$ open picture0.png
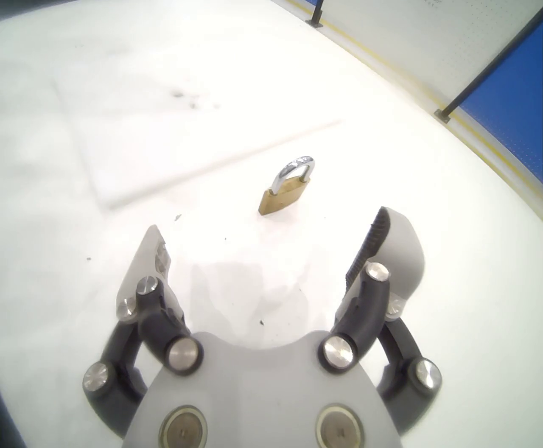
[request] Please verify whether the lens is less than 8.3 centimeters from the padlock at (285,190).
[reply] Nope
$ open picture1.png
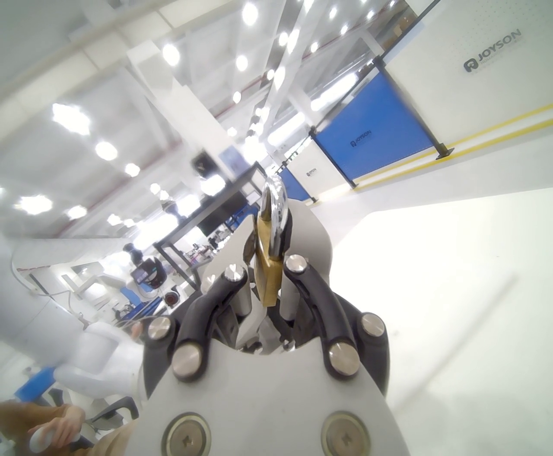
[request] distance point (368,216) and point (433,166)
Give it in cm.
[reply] 180.9
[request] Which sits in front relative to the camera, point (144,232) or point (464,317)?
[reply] point (464,317)
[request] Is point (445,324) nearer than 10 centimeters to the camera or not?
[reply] Nope
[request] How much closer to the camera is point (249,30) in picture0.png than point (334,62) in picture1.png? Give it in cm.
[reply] 515.6
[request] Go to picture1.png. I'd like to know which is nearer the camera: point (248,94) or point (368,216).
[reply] point (368,216)
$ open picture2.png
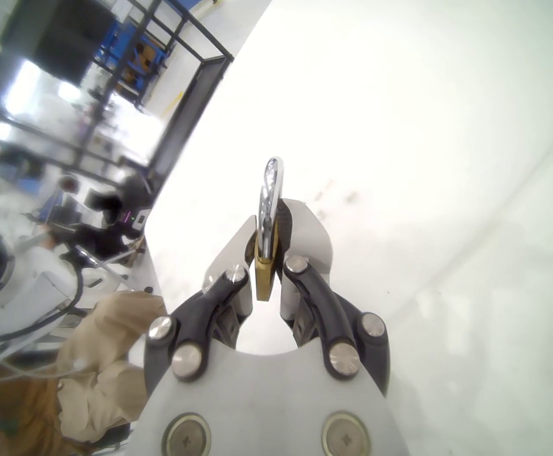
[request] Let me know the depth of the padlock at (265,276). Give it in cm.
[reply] 10.0
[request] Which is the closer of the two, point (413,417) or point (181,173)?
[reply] point (413,417)
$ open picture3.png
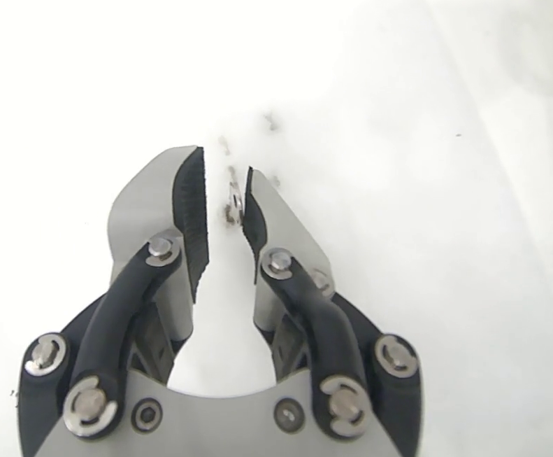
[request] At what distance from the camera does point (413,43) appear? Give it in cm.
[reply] 13.6
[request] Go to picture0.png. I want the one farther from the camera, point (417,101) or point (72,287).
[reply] point (417,101)
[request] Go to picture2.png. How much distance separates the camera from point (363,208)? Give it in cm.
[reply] 15.7
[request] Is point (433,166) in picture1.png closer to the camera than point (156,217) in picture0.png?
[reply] Nope
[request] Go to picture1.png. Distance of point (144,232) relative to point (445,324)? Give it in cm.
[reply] 679.7
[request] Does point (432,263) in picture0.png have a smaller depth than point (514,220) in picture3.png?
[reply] Nope
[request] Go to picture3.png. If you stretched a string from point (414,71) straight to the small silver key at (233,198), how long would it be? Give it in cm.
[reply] 9.4
